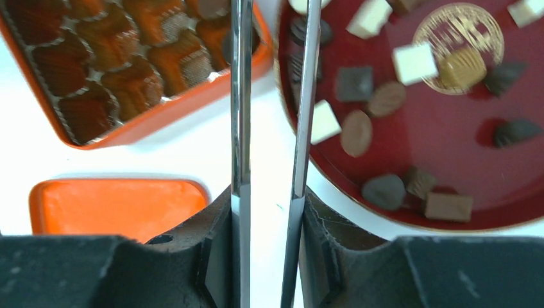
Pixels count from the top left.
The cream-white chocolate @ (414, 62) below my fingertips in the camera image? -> No.
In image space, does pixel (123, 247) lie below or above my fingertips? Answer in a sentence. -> In the picture, pixel (123, 247) is below the fingertips.
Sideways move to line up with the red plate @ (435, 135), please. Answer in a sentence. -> I'd say 14.3 cm right.
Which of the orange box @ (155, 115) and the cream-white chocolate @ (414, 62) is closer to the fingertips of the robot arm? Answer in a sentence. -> The closer one is the orange box.
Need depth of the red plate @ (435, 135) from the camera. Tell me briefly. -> About 23.7 cm from the camera.
